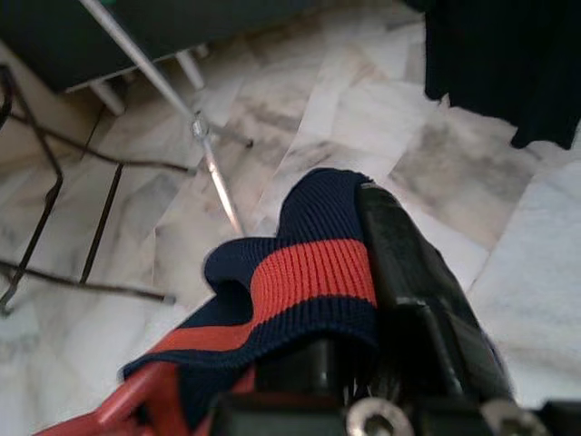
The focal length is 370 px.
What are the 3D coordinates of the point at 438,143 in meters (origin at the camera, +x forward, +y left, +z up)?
(0.976, -0.397, 0.185)

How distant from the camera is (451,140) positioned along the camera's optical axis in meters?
0.969

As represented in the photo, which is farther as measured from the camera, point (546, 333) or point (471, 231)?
point (471, 231)

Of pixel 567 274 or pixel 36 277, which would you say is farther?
pixel 36 277

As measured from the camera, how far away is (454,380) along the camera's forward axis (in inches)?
2.53

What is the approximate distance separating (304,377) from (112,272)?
114.7 cm

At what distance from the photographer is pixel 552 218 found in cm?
79.0

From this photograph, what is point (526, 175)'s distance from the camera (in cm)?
86.0

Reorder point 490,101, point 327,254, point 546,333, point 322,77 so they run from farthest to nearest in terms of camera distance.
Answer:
point 322,77 > point 490,101 > point 546,333 > point 327,254

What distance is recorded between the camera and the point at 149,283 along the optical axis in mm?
1005

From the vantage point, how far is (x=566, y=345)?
663 mm

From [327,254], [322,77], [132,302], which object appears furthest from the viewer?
[322,77]

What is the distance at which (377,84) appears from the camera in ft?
3.852

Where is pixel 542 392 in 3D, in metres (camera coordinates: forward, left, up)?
(0.639, -0.442, -0.316)

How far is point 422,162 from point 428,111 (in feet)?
0.613

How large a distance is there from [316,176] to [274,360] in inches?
1.49

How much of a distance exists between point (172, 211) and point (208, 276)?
1092 millimetres

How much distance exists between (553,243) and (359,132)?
0.563 meters

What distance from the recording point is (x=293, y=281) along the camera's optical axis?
0.061m

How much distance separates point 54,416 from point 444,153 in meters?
1.182

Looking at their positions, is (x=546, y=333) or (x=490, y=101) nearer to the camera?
(x=546, y=333)

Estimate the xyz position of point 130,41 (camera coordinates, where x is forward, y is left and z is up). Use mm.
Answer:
(646, 286, 305)

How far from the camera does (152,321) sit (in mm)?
943
